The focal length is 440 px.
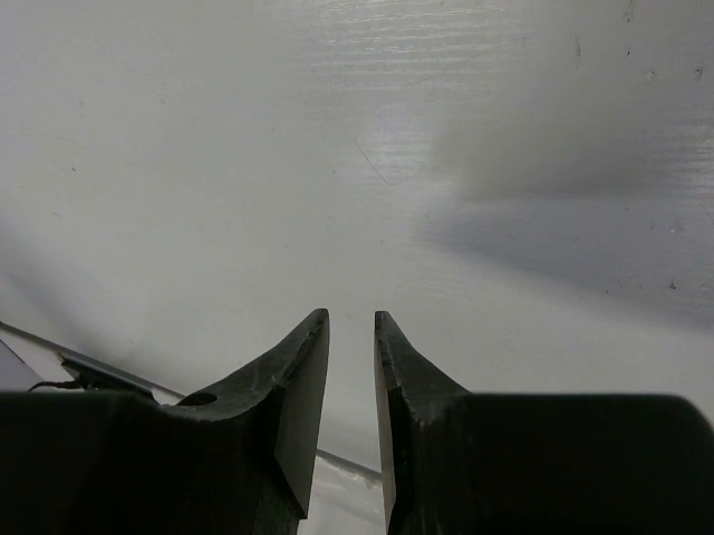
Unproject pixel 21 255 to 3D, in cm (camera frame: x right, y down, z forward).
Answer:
(-33.6, -0.8, 42.1)

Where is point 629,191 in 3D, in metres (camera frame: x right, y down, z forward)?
(0.079, -0.022, 0.131)

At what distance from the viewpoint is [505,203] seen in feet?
0.501

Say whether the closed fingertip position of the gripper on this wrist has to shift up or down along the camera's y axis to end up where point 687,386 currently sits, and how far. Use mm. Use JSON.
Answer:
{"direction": "down", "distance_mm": 28}

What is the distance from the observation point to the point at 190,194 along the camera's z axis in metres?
0.233

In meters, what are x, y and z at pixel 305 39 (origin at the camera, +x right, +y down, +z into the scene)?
(-0.021, -0.076, 0.147)

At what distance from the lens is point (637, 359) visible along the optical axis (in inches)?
6.71

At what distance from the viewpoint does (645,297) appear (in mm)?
151

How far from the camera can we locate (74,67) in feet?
0.683

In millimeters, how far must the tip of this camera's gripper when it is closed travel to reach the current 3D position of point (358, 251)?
59

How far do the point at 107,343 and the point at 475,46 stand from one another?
19.79 inches

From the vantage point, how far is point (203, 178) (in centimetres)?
21.9

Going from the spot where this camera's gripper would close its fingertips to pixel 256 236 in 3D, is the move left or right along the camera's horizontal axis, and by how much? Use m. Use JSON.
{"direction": "left", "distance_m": 0.052}

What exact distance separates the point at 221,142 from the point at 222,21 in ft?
0.175

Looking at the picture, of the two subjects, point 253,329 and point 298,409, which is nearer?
point 298,409

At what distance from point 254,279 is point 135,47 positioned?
0.424 ft

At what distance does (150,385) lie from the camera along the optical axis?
50.9cm

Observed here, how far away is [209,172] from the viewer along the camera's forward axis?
0.213 meters

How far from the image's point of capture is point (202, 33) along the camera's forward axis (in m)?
0.163

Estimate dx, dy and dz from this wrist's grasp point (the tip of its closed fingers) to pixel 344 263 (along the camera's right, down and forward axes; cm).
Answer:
(-0.5, -1.9, 6.3)

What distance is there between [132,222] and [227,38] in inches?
6.54

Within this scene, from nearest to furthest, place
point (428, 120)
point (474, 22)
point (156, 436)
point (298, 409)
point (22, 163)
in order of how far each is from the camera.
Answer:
point (156, 436) < point (298, 409) < point (474, 22) < point (428, 120) < point (22, 163)

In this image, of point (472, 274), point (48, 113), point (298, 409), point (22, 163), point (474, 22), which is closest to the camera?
point (298, 409)

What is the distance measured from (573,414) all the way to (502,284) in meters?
0.149

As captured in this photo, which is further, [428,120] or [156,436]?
[428,120]

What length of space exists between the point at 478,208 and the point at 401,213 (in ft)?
0.104

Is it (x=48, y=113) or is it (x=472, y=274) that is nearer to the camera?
(x=472, y=274)
